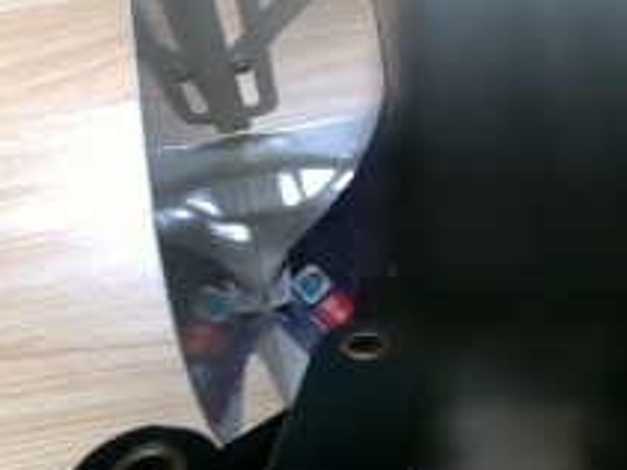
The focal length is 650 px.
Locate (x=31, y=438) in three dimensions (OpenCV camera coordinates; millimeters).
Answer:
(-108, 79, 273)

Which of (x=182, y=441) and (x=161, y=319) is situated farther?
(x=161, y=319)

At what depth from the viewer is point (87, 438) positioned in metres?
0.272

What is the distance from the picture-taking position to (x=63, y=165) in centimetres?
30.4

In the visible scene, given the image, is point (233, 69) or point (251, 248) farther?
point (251, 248)

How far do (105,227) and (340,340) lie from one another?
23.3 cm

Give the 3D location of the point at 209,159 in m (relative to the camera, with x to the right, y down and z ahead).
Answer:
(-0.045, -0.034, 0.300)

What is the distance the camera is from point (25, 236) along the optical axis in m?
0.295

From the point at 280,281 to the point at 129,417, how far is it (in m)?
0.079

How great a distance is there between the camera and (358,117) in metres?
0.304

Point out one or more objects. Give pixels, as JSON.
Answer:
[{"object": "magazine", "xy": [586, 147]}]

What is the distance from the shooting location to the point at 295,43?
316mm

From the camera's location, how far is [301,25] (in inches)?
12.56

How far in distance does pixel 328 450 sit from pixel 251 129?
25.4 cm

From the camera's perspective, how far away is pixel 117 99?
31.2 cm

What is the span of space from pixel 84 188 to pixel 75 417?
0.096m

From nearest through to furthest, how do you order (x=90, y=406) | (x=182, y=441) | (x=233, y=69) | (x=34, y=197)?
(x=182, y=441) < (x=233, y=69) < (x=90, y=406) < (x=34, y=197)

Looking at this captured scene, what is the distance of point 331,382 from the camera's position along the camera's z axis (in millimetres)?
73
